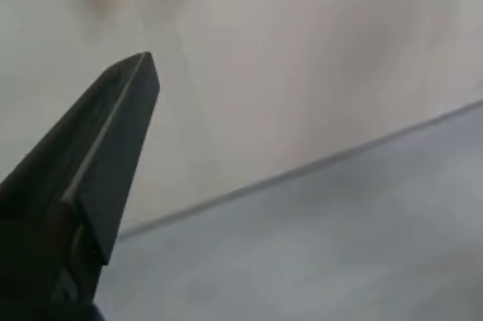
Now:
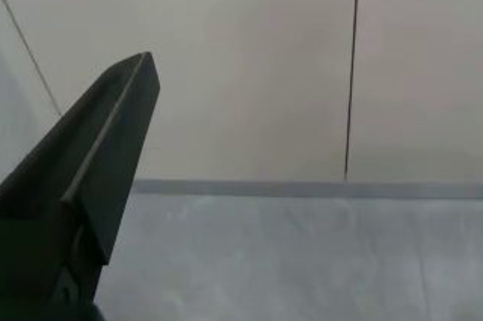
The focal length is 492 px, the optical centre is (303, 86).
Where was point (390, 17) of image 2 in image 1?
[199, 73]
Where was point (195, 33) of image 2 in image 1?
[24, 140]
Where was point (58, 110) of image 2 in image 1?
out of view
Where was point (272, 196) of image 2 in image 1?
[148, 229]
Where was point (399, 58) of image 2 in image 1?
[218, 98]
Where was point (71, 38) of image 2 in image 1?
out of view
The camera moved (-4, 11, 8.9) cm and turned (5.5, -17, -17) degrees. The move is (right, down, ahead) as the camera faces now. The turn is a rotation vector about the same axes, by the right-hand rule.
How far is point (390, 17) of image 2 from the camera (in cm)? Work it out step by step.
Match in image 1: (199, 73)
Lens distortion: small
Without the rotation = (199, 73) rotated by (-5.5, 17, 17) degrees = (346, 112)
Disparity in y = 112 - 17 = 95 px
Pixels from centre = 112 - 86 = 26 px
Depth = (focal length × move down - pixels from centre × move ahead) / disparity = (492 × 11 - 26 × 8.9) / 95 = (5412 - 231.4) / 95 = 5180.6 / 95 = 54.5 cm
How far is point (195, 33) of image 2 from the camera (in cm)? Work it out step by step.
Match in image 1: (24, 140)
Lens distortion: small
Without the rotation = (24, 140) rotated by (-5.5, 17, 17) degrees = (181, 124)
Disparity in y = 124 - 33 = 91 px
Pixels from centre = 124 - 86 = 38 px
Depth = (focal length × move down - pixels from centre × move ahead) / disparity = (492 × 11 - 38 × 8.9) / 91 = (5412 - 338.2) / 91 = 5073.8 / 91 = 55.8 cm
